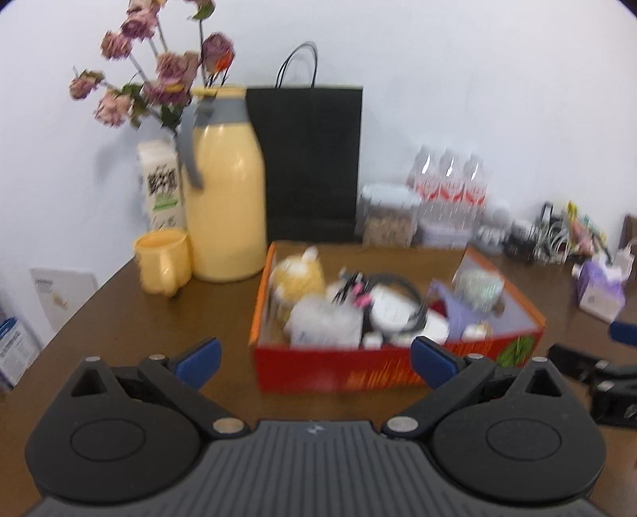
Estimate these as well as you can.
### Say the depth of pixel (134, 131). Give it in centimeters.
60.1

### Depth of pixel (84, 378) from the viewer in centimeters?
6.8

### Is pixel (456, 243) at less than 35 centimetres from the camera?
no

